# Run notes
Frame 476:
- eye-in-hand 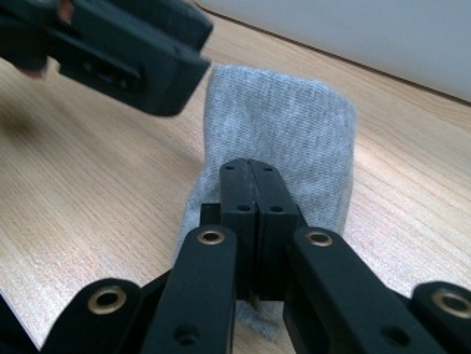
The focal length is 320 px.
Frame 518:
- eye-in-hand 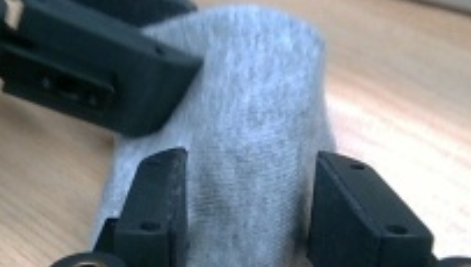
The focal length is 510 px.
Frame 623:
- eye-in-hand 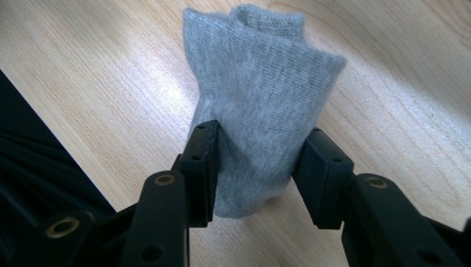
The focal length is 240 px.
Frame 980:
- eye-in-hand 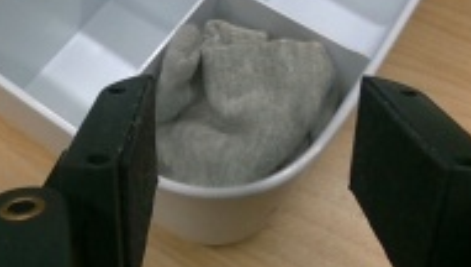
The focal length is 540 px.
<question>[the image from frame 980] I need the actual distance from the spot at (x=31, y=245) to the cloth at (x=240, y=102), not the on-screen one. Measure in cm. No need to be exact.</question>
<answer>~12 centimetres</answer>
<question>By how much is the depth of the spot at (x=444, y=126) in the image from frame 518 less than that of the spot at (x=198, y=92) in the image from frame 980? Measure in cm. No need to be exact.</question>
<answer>4 centimetres</answer>
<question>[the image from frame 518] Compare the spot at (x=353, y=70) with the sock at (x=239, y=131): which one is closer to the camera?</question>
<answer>the sock at (x=239, y=131)</answer>
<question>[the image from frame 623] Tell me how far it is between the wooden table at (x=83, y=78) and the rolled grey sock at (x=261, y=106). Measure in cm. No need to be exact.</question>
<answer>~12 centimetres</answer>
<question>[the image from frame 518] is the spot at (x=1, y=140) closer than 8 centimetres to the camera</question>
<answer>no</answer>
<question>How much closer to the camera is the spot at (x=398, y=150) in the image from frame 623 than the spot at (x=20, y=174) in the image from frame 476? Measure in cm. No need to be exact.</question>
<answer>3 centimetres</answer>
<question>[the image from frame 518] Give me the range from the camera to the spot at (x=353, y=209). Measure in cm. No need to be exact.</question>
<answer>~8 centimetres</answer>
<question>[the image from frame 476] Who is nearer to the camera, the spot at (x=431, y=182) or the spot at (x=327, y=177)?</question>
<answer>the spot at (x=327, y=177)</answer>
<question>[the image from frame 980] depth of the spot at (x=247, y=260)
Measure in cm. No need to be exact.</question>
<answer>~20 centimetres</answer>
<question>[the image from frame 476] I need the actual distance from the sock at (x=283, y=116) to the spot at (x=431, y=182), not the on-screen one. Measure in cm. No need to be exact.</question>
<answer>~8 centimetres</answer>
